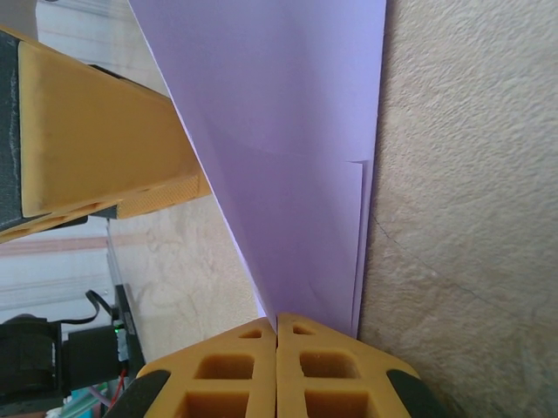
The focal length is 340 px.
Q: Let me know the depth of the spot at (337, 283). A rough figure will do.
A: 9 centimeters
Q: How far from the camera would you say the spot at (384, 400) is? A rough figure will do.
A: 6 centimeters
Q: Tell me how far into the scene the spot at (40, 368) sits, measured from the camera. A rough figure will do.
A: 34 centimeters
Q: From the viewpoint of this shot, is the spot at (556, 177) under 2 centimeters away?
A: no
Q: I need to know if the spot at (80, 141) is closer than 20 centimeters to the camera.
A: yes
Q: distance camera the spot at (336, 148)
A rough figure will do.
A: 8 centimeters
Q: Camera-to-spot at (371, 102) range? A rough figure will do.
A: 7 centimeters
Q: Any idea how far the spot at (371, 102) is from the spot at (384, 400)? A rough figure will do.
A: 6 centimeters
